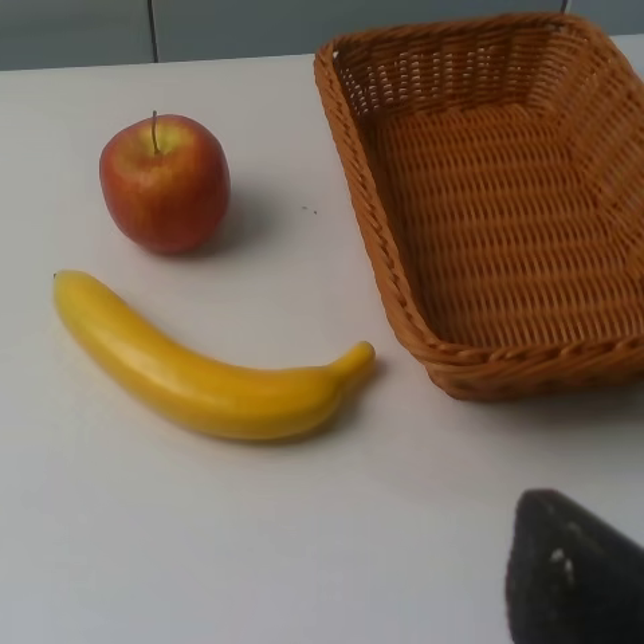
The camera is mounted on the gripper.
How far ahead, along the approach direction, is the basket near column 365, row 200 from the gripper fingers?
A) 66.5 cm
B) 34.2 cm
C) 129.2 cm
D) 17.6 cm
B)
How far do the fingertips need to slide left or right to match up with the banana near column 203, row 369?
1.2 cm to the left
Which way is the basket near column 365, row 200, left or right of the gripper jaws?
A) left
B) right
B)
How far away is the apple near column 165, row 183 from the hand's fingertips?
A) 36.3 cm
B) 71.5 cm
A)
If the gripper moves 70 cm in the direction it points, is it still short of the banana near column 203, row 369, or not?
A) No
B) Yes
A)
